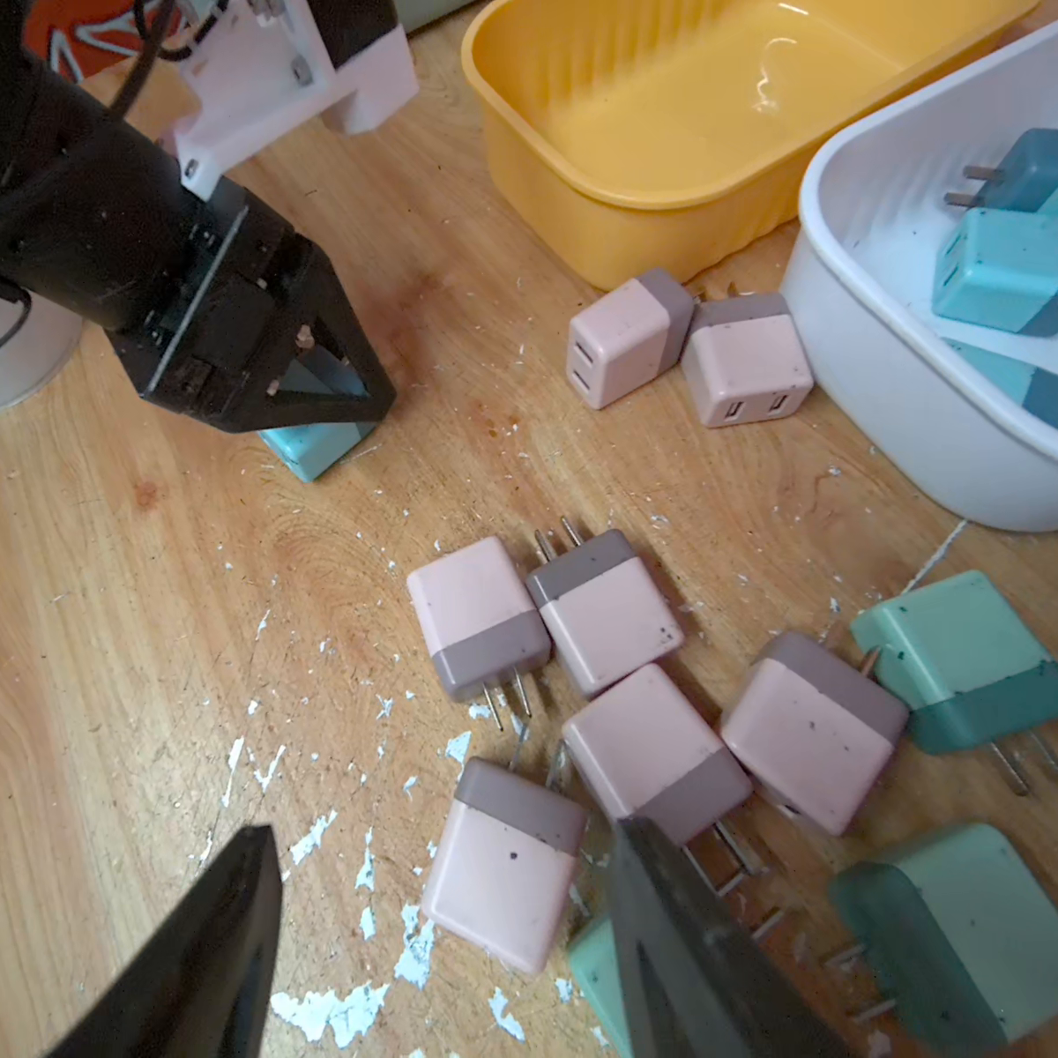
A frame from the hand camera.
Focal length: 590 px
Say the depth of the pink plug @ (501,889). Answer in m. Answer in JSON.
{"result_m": 0.178}
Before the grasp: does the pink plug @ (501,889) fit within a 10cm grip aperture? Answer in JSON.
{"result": true}
